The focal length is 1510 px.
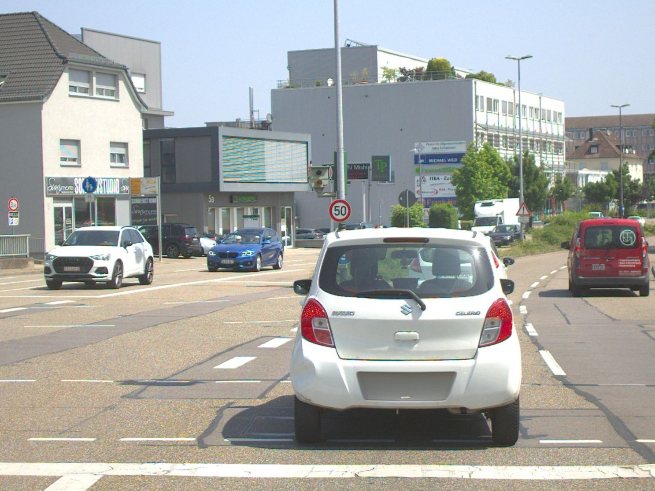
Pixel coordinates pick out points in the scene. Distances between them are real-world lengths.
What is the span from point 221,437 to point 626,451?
296cm

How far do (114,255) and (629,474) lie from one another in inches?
1150

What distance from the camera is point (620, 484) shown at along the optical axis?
9.04 m

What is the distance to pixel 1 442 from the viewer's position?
35.7ft

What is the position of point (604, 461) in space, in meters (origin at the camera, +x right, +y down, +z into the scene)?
(1.85, 1.44, 10.09)

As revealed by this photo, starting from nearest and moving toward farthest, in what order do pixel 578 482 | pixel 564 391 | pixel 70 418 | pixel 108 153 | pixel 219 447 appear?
pixel 578 482, pixel 219 447, pixel 70 418, pixel 564 391, pixel 108 153

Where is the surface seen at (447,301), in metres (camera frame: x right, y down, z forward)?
(0.82, 0.38, 10.39)

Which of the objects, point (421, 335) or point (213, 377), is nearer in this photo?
point (421, 335)

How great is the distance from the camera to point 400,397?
32.9 feet

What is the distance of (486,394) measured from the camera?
9945 millimetres

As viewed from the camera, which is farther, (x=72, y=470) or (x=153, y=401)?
(x=153, y=401)

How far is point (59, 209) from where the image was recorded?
72.0m

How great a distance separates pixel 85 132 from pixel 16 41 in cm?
657

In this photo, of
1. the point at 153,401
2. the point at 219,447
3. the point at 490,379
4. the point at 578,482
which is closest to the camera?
the point at 578,482

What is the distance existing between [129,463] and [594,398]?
17.2 ft

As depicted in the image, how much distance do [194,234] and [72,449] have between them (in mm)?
63177

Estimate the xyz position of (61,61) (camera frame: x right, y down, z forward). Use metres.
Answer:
(-13.00, -8.94, 73.77)

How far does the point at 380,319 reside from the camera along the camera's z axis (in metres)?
10.0

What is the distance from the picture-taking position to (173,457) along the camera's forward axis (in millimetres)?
10305

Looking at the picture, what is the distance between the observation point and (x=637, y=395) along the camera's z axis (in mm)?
14094

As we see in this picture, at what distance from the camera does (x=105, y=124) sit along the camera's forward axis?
75.9 meters

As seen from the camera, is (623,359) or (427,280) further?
(623,359)

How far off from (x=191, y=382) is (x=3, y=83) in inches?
2401
